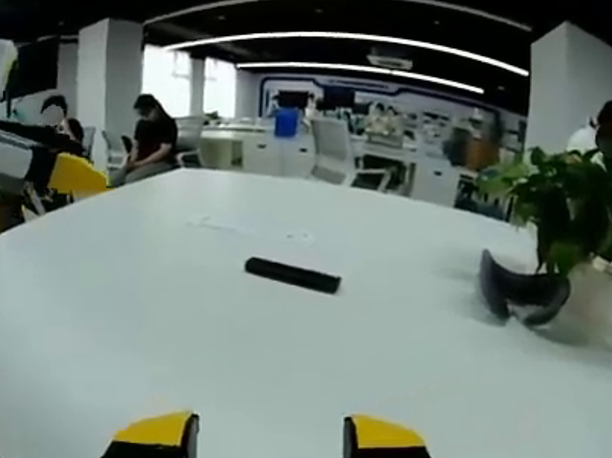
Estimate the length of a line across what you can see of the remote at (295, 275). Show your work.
Real size: about 15.1 cm
Edges: (245, 263), (339, 287)
Apparent size = sqrt((339 - 245)^2 + (287 - 263)^2) = 97 px
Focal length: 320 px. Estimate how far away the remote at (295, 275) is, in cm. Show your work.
Depth = focal length * real size / apparent size = 320 * 15.1 / 97 = 49.8 cm
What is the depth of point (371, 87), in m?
4.23
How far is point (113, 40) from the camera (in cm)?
269.7
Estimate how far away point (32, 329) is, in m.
0.33
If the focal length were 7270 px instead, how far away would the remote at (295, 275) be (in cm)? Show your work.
Depth = focal length * real size / apparent size = 7270 * 15.1 / 97 = 1131.7 cm
